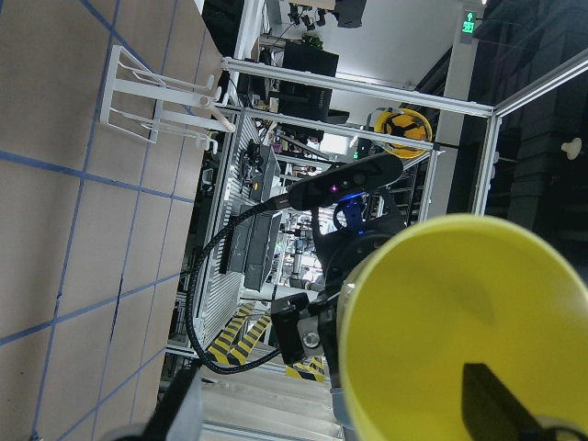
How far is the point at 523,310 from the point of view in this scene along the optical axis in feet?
0.581

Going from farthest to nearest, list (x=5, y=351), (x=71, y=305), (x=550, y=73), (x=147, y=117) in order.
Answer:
(x=550, y=73)
(x=147, y=117)
(x=71, y=305)
(x=5, y=351)

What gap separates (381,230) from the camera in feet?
0.973

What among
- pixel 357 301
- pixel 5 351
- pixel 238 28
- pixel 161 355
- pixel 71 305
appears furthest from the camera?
pixel 238 28

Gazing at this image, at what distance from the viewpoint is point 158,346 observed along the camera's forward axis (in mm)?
1302

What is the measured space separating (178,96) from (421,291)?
24.18 inches

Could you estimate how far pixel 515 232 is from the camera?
0.159m

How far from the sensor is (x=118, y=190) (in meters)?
0.828

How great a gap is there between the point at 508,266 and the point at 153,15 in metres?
0.864

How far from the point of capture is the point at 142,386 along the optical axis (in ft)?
3.995

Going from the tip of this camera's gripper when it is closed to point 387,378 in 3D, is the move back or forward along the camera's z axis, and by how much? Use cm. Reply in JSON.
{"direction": "forward", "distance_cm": 3.6}

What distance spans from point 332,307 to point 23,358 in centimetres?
59.5

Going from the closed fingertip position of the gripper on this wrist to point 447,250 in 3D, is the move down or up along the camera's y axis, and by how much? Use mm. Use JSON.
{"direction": "up", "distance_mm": 45}

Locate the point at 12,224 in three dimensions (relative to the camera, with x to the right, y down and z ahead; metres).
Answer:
(-0.362, 0.003, 0.541)

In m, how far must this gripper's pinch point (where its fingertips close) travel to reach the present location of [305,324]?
0.056

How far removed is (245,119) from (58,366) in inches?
58.42

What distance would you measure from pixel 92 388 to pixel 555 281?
94.5 cm

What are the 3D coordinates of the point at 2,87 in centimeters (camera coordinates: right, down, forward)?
(-33.3, -15.2, 47.9)

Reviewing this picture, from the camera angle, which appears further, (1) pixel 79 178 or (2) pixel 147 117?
(2) pixel 147 117

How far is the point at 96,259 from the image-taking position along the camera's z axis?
2.583 ft

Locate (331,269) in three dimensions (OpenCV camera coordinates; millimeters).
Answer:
(24, 32, 291)

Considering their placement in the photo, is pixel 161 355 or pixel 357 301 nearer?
pixel 357 301

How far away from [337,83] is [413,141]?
0.642 m

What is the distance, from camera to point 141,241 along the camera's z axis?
1003mm

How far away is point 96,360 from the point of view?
877mm

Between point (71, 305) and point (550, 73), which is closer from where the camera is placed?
point (71, 305)

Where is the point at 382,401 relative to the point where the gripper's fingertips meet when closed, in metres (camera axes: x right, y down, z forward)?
(0.026, 0.023, 0.031)
